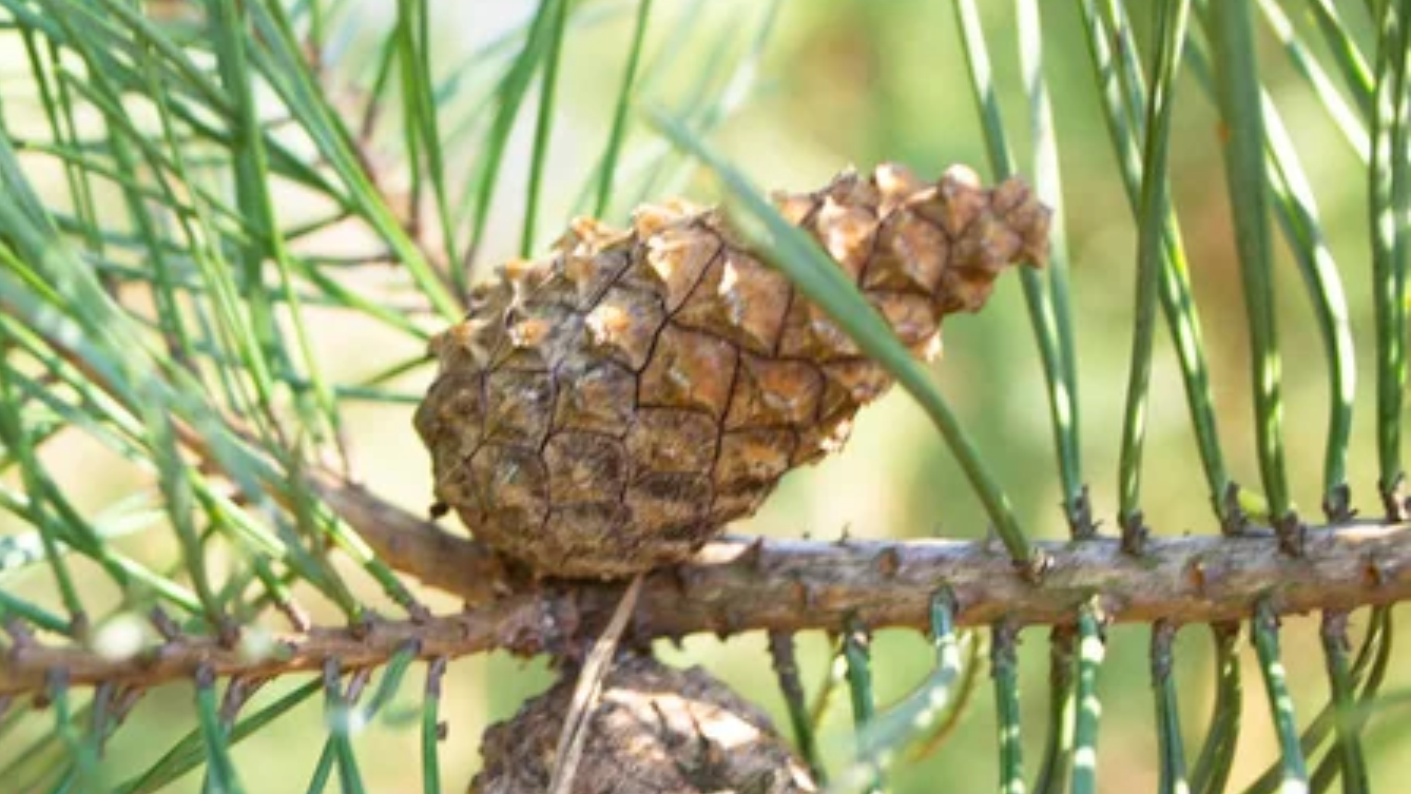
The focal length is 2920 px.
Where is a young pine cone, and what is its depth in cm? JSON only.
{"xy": [688, 368], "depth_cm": 19.8}
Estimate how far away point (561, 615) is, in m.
0.209
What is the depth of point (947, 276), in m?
0.194
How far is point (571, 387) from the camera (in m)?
0.201
